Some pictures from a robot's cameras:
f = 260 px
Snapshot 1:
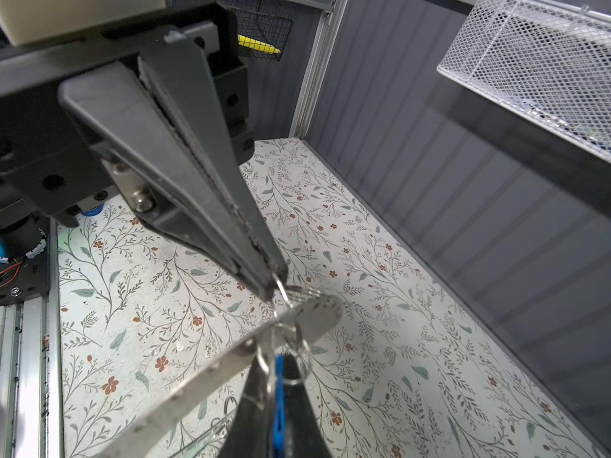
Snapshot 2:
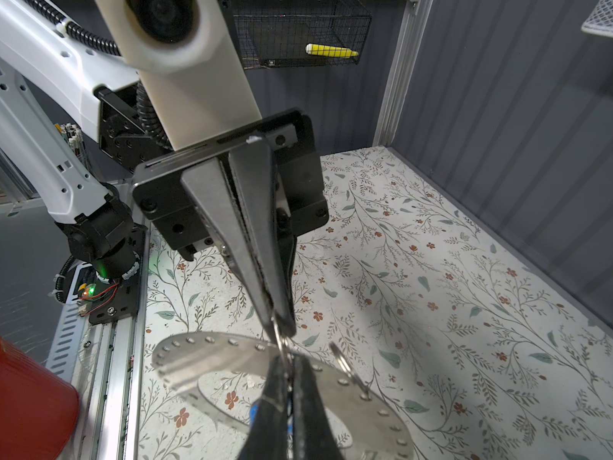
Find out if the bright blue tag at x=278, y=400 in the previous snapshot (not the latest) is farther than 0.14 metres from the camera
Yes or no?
no
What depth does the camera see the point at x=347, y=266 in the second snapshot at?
0.510 metres.
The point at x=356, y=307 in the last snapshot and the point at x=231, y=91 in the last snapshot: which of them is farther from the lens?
The point at x=356, y=307 in the last snapshot, it's more distant.
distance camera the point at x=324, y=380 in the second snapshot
That's 0.094 metres.
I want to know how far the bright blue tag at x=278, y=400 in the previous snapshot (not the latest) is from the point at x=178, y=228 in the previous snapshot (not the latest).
Looks like 0.070 metres.
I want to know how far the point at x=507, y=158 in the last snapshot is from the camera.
Close to 0.570 metres.
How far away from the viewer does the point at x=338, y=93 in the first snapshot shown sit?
Estimated at 0.810 metres.
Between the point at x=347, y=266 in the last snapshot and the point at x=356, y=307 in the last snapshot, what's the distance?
About 0.083 metres.
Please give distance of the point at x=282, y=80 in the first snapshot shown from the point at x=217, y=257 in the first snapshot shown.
They're about 0.841 metres apart.
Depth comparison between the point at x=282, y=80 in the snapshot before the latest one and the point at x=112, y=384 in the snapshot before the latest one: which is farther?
The point at x=282, y=80 in the snapshot before the latest one is deeper.
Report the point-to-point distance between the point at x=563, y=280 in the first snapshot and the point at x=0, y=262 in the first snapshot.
Roughly 0.944 metres in a straight line.
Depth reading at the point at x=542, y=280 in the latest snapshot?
Looks like 0.516 metres.
